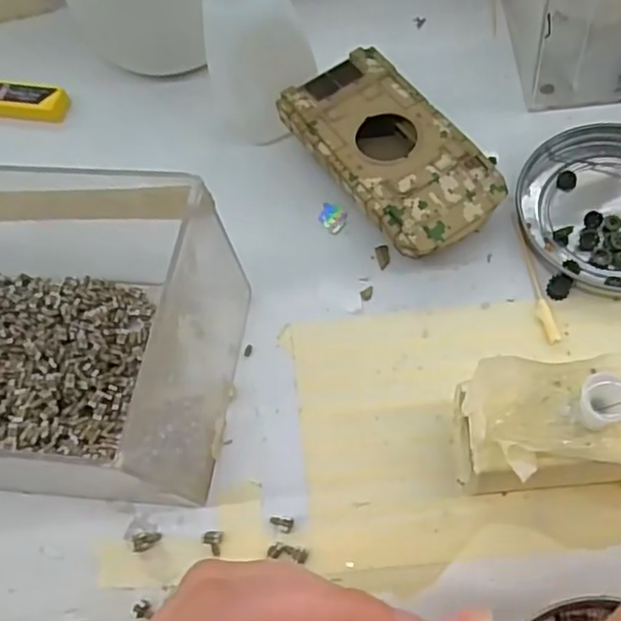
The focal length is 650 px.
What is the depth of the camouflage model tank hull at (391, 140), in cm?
26.9
